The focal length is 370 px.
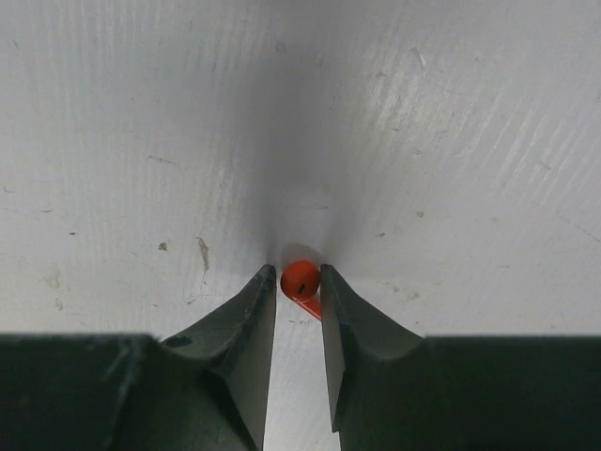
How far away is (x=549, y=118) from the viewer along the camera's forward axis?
12.1 centimetres

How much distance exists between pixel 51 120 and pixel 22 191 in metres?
0.032

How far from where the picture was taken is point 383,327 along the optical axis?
83 mm

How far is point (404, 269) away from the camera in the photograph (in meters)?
0.151

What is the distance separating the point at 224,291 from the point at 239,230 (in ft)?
0.104

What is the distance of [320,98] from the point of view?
0.387ft

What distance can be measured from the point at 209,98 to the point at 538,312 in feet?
0.540

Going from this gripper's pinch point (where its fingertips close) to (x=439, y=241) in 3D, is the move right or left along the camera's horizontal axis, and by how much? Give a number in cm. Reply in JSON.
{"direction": "right", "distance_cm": 5.6}

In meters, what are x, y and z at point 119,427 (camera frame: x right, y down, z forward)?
(-0.015, 0.016, 0.029)

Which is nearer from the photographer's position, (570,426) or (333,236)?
(570,426)

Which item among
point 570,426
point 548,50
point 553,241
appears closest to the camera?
point 570,426

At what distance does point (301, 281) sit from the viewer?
0.146 meters

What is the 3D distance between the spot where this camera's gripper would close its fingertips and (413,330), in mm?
64

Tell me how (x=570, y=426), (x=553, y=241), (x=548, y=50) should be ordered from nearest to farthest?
(x=570, y=426) < (x=548, y=50) < (x=553, y=241)

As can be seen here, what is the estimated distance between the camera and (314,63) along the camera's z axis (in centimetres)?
11.3

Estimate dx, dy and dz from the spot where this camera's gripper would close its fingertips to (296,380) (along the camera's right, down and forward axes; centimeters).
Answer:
(-0.1, 6.0, 3.6)

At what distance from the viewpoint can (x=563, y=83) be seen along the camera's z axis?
11.6 centimetres

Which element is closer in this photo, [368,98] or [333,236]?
[368,98]

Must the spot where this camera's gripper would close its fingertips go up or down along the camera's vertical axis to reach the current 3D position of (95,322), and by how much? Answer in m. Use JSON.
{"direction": "down", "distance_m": 0.026}

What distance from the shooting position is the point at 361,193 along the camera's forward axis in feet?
0.441

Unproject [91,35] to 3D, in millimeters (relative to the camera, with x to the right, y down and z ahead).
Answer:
(-63, -58, 109)

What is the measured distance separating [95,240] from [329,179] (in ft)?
0.313

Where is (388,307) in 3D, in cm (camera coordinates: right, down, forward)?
(3.8, 3.5, 16.2)

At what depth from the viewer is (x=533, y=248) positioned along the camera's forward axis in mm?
146

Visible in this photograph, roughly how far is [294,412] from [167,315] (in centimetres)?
9.1

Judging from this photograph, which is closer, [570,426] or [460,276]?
[570,426]

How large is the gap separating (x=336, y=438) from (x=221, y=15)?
4.63 inches
